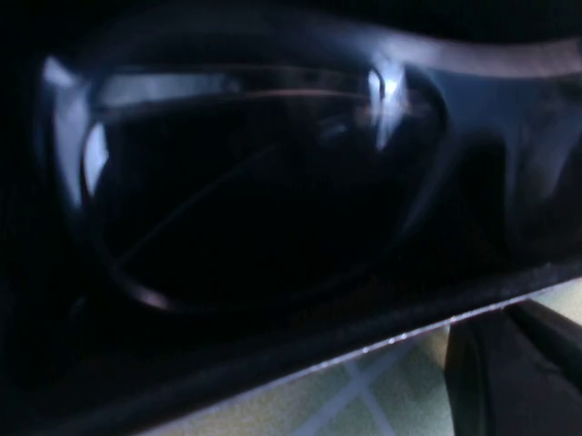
The distance from the camera to pixel x=572, y=394 is 8 cm.
The camera is separated from pixel x=459, y=372 by 11 cm.
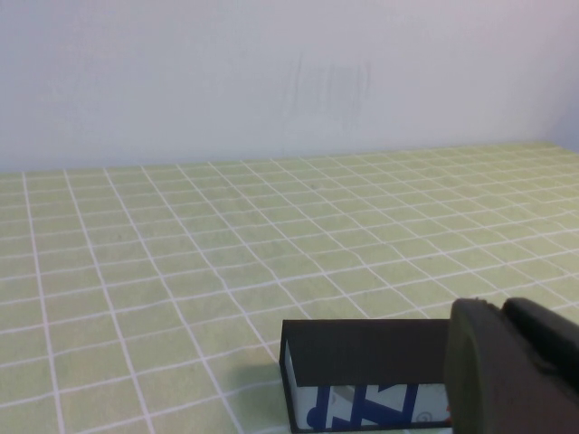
The distance from the camera to pixel x=550, y=325 is 10 cm.
The camera is separated from pixel x=33, y=390 by 36 cm.
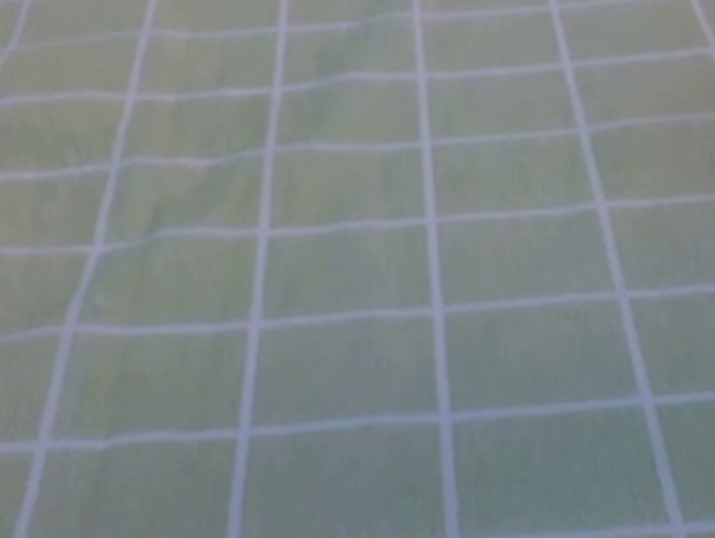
The distance from the camera to pixel x=500, y=500 is 29 cm.
The camera is separated from pixel x=641, y=408 by 31 cm.
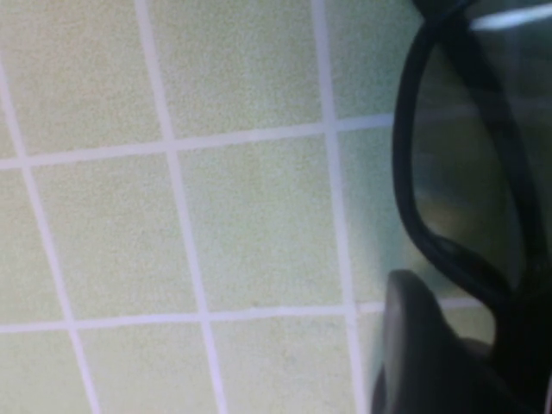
The distance from the camera to pixel x=124, y=226 is 15 cm.
The camera is separated from pixel x=408, y=250 by 14 cm.
